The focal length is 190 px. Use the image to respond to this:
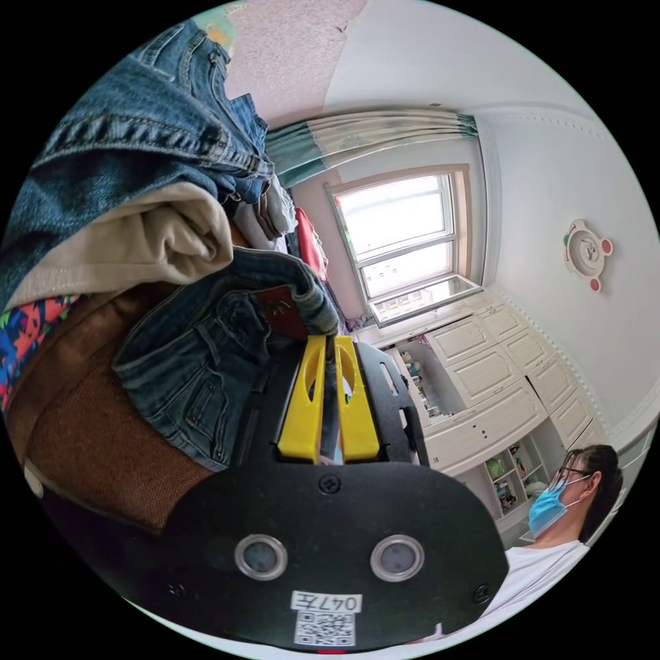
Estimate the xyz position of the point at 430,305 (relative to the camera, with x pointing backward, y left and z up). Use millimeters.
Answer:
(-3883, -2149, 645)

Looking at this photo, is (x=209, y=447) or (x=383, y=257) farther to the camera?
(x=383, y=257)

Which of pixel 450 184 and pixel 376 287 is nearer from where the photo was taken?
pixel 450 184

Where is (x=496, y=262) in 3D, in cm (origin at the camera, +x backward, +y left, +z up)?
(-336.2, -386.0, 170.8)

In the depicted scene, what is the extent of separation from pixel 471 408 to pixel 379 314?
2.704 m

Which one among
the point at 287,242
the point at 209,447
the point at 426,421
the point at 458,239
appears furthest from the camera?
the point at 458,239

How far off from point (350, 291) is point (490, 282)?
142.60 inches

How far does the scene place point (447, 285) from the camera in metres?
4.284

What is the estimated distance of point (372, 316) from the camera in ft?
14.721

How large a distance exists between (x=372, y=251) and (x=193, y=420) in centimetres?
438.8

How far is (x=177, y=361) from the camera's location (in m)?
0.271

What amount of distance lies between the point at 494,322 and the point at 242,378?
454.1 cm

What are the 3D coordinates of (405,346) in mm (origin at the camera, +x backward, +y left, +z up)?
(-3814, -1533, -240)

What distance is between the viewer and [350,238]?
351.4 cm

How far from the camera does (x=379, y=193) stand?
304.2cm

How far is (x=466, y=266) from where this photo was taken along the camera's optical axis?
12.508ft

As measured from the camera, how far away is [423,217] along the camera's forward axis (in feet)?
11.372

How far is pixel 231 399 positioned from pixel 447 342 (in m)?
3.827

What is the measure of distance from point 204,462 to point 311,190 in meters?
3.593

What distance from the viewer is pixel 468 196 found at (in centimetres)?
260.5

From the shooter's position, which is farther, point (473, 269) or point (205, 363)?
point (473, 269)

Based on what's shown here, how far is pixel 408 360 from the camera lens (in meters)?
3.653

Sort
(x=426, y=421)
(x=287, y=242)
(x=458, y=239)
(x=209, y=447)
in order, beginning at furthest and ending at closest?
(x=458, y=239) → (x=426, y=421) → (x=287, y=242) → (x=209, y=447)
